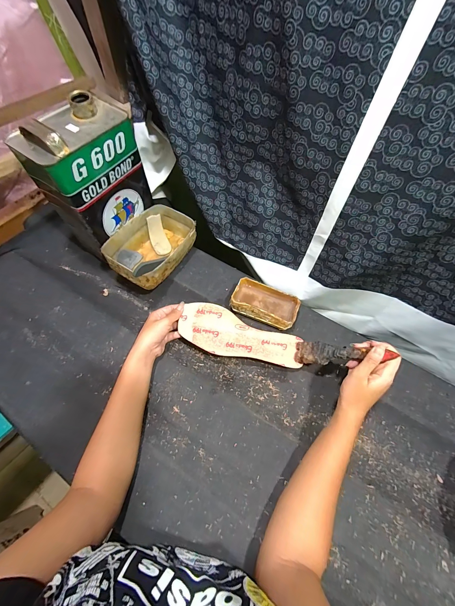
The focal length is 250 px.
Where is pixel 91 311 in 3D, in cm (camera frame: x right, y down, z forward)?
(-27.0, 1.7, 49.8)

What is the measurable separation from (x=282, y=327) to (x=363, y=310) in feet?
1.061

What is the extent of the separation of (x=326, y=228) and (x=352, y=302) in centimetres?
24.1

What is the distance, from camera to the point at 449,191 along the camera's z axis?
0.381 metres

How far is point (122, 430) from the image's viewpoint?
35.9 cm

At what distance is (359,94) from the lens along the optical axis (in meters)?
0.352

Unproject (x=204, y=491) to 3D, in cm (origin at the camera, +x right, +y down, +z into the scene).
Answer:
(-3.4, 27.3, 36.4)

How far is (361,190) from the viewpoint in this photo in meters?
0.429

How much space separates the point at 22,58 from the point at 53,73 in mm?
87

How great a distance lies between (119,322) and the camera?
0.496m

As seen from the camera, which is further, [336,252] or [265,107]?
[336,252]

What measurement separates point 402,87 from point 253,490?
0.589m

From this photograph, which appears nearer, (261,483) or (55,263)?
(261,483)

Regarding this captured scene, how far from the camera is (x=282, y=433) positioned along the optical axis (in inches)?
15.98

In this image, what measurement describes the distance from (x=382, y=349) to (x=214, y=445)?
0.953 feet

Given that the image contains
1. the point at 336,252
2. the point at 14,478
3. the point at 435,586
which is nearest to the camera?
the point at 435,586

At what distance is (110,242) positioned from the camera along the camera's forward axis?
1.631ft

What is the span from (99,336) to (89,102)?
0.385 metres

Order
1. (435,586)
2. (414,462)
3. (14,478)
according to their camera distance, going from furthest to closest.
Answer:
1. (14,478)
2. (414,462)
3. (435,586)

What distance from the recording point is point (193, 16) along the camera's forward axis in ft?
1.404

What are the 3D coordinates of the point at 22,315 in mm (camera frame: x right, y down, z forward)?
(-396, 25, 485)

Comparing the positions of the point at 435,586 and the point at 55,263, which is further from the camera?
the point at 55,263

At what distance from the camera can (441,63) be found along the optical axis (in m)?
0.304
